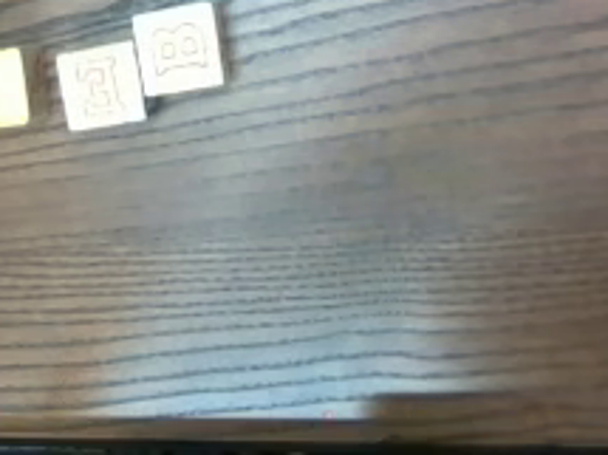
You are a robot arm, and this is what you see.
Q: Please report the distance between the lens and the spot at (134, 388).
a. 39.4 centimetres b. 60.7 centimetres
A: a. 39.4 centimetres
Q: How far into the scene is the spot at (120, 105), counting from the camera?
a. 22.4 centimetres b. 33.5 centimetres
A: b. 33.5 centimetres
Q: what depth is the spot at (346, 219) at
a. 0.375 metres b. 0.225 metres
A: a. 0.375 metres
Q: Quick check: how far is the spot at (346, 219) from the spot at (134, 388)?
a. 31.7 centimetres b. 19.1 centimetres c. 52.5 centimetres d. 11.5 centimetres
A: d. 11.5 centimetres
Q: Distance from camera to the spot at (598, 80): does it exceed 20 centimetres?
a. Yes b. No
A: a. Yes
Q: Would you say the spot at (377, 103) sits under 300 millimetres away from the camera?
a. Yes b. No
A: b. No
